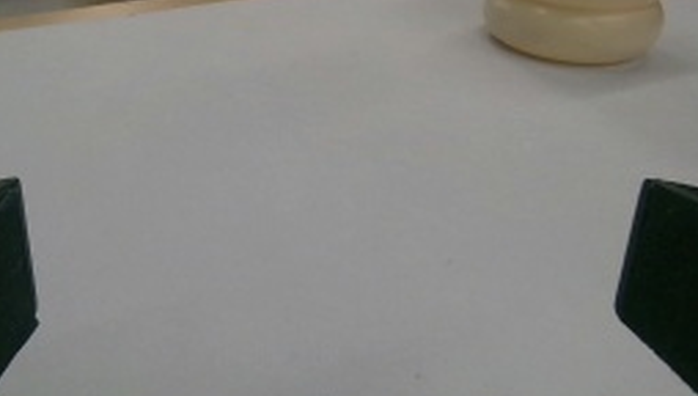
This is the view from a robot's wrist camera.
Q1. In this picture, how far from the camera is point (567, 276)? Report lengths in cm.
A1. 21.6 cm

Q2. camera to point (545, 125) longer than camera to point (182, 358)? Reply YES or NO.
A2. YES

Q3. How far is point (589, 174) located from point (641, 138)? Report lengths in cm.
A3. 5.0 cm

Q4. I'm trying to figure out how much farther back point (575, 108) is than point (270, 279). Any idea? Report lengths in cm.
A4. 13.0 cm

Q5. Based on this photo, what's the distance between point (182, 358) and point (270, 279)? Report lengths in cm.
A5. 4.3 cm

